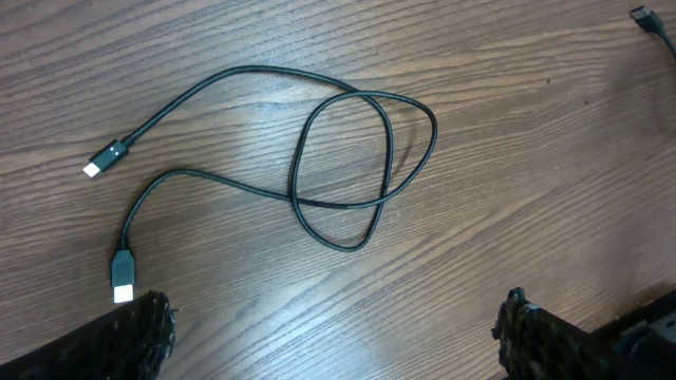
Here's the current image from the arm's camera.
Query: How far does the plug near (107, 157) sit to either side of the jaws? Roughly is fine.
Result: left: 16 cm
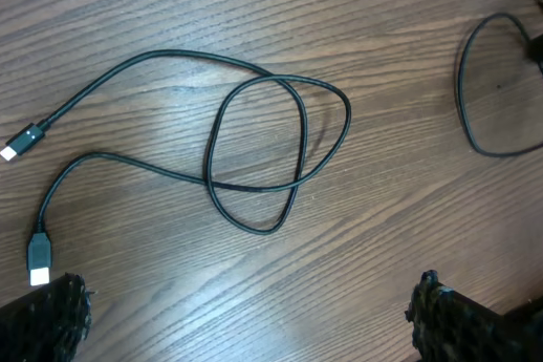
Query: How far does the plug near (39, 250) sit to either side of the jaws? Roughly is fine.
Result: left: 16 cm
